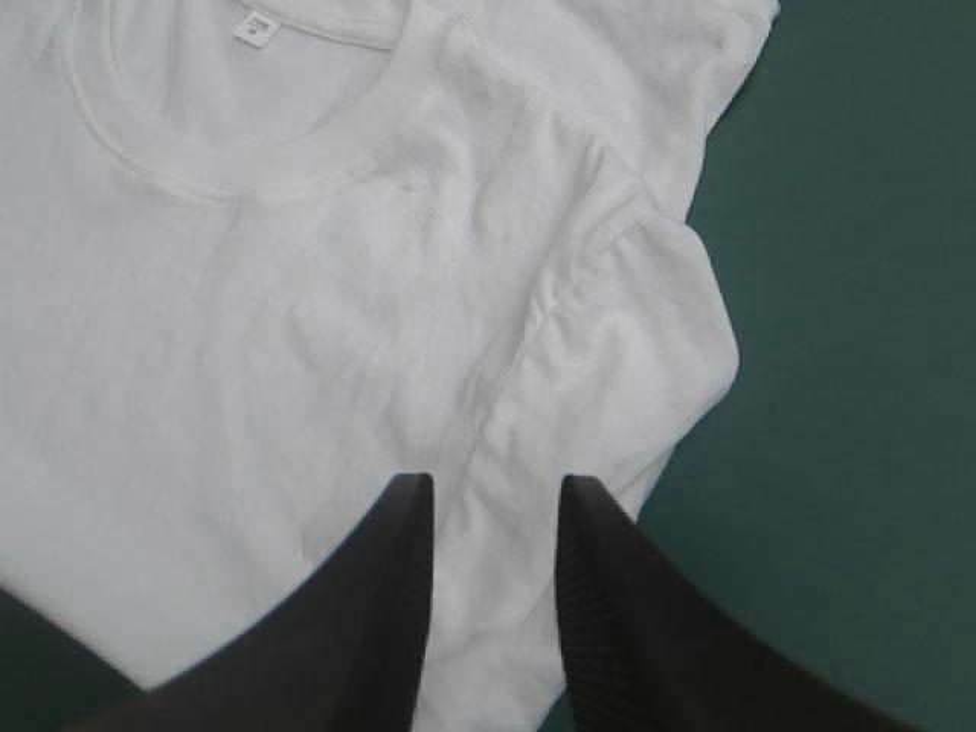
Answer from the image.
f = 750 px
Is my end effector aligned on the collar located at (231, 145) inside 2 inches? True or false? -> False.
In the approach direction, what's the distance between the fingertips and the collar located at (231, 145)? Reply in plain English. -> Close to 8.4 inches.
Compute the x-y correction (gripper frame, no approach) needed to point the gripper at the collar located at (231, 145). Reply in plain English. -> Shift 4.2 inches left and 1.4 inches up.
